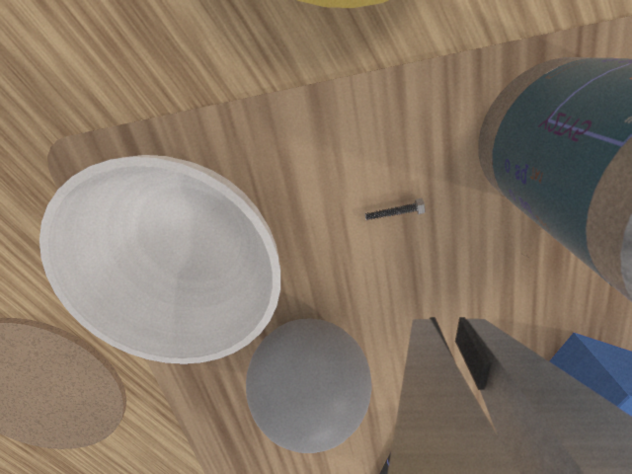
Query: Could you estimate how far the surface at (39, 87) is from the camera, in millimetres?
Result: Approx. 151 millimetres
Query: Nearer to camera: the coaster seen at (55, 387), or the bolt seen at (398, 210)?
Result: The bolt
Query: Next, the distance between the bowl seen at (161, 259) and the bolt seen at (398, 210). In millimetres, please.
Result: Approx. 109 millimetres
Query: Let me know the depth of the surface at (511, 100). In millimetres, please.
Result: Approx. 136 millimetres
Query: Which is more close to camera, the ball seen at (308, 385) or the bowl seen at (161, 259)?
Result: The ball
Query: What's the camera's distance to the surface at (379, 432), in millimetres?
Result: Approx. 231 millimetres
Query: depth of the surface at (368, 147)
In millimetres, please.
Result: Approx. 157 millimetres
